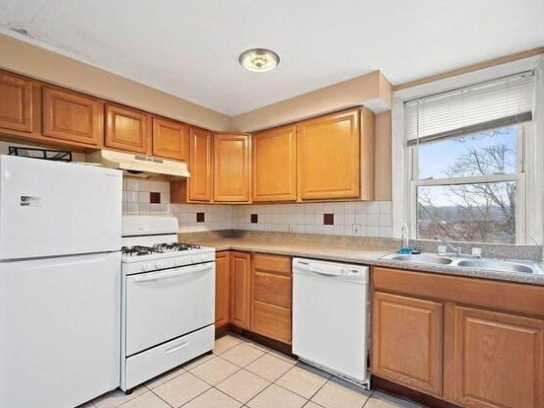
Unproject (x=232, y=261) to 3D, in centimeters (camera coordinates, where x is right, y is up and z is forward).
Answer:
(-39, -57, 275)

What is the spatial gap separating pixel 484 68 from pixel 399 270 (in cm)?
159

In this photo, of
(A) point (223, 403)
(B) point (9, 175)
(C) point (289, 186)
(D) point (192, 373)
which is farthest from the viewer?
(C) point (289, 186)

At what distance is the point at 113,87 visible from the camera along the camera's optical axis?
7.30 ft

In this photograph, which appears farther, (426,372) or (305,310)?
(305,310)

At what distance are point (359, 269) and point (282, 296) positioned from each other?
2.56 ft

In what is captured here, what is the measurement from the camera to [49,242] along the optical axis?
5.26 ft

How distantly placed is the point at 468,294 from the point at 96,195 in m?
2.32

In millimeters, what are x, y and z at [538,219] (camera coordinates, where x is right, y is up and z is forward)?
(1801, -104, 1876)

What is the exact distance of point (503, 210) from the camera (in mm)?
2038

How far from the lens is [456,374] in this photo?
161 cm

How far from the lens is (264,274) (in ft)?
8.27

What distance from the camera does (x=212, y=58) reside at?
80.5 inches

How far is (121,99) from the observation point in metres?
2.27

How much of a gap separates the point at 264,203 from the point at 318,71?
1530 millimetres

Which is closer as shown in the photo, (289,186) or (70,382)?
(70,382)

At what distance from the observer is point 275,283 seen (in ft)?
8.02

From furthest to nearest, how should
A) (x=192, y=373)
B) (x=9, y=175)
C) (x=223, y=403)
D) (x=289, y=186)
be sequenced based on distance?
(x=289, y=186), (x=192, y=373), (x=223, y=403), (x=9, y=175)

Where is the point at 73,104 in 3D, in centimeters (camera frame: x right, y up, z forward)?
(-144, 72, 205)

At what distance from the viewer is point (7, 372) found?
1.46 m

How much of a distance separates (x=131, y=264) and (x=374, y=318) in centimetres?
169

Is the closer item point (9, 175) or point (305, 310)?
point (9, 175)

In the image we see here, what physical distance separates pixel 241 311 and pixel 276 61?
7.16 ft
